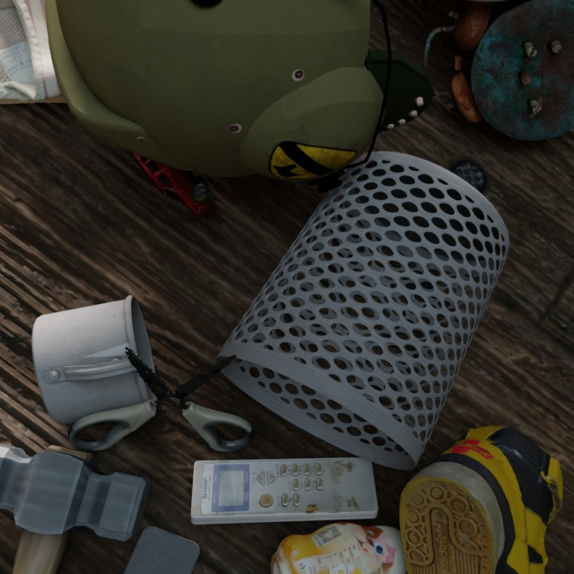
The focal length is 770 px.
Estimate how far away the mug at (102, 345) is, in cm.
53.9
